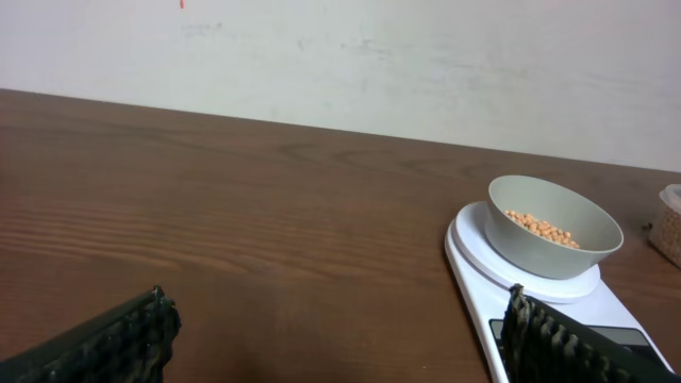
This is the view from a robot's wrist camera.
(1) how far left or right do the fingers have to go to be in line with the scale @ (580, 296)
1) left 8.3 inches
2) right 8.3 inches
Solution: 2) right 8.3 inches
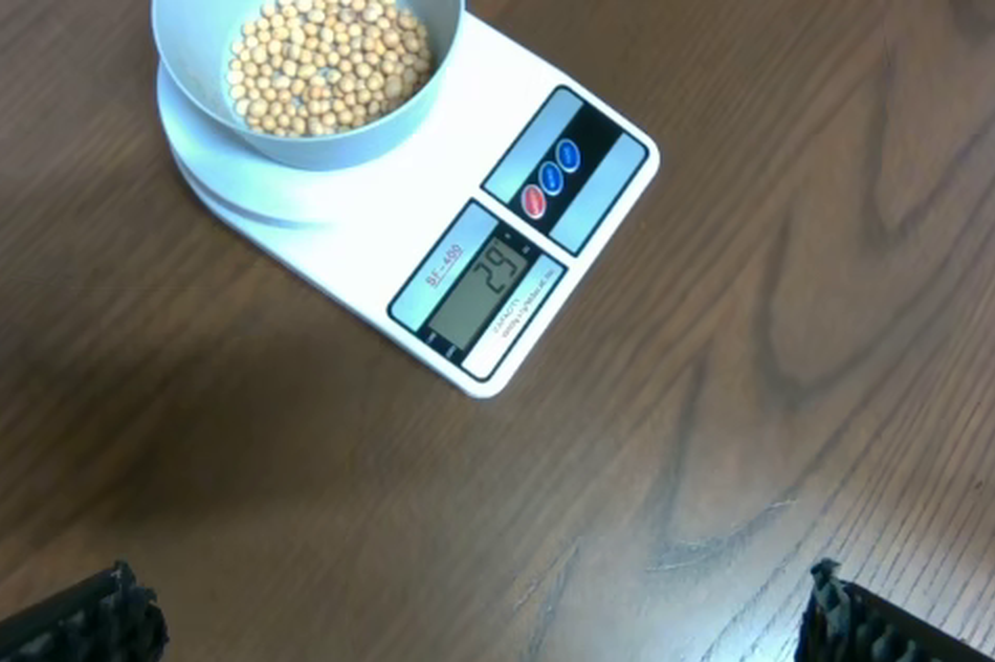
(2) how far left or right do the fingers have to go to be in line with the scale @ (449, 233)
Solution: Left 0.6 inches
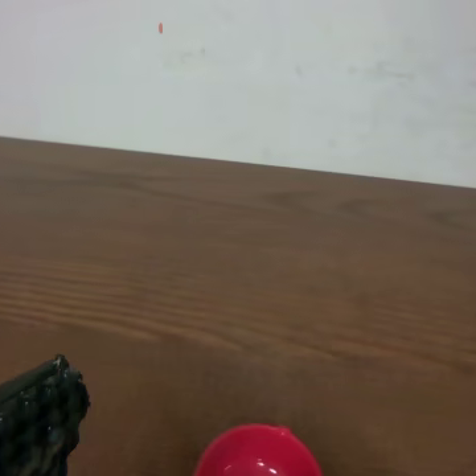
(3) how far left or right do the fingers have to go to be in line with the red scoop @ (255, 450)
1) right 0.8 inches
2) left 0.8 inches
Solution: 2) left 0.8 inches
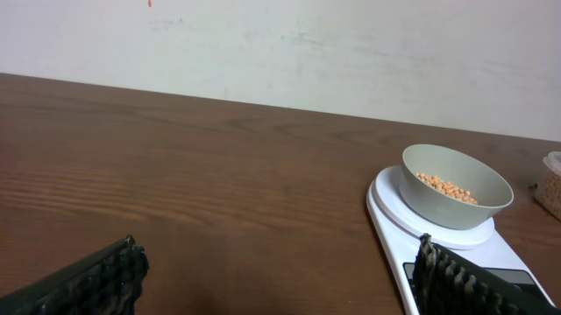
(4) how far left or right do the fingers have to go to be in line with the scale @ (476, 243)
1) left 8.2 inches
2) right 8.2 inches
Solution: 2) right 8.2 inches
